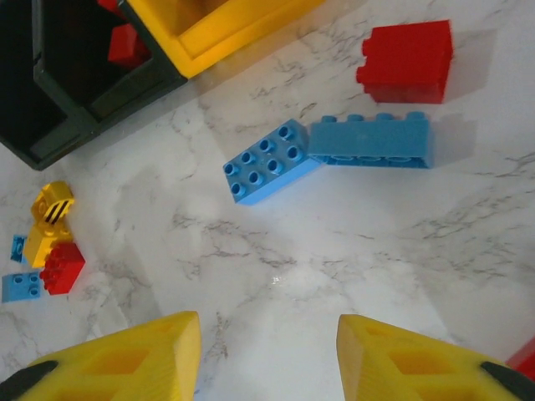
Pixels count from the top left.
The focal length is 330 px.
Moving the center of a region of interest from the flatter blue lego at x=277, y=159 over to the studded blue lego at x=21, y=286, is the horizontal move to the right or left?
left

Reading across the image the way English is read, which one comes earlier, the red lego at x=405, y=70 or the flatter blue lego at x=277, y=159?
the flatter blue lego

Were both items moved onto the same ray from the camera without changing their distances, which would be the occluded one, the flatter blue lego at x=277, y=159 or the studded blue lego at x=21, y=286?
the studded blue lego

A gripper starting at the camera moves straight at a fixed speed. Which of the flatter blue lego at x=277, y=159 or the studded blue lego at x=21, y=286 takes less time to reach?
the flatter blue lego

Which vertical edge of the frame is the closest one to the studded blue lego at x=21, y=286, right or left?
left

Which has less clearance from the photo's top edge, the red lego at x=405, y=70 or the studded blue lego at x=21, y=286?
the red lego

